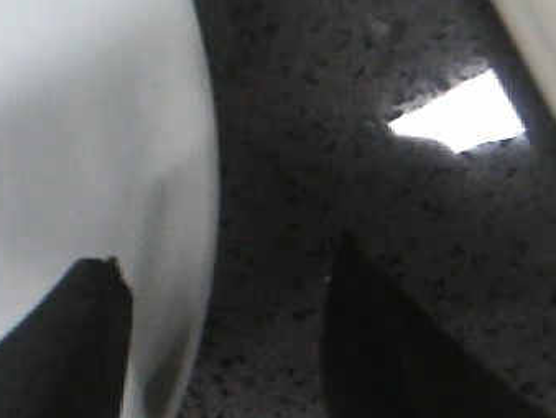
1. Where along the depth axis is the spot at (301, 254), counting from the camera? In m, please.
0.132 metres
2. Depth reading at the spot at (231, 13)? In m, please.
0.124 metres
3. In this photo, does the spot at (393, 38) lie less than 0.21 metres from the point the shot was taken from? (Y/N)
Y
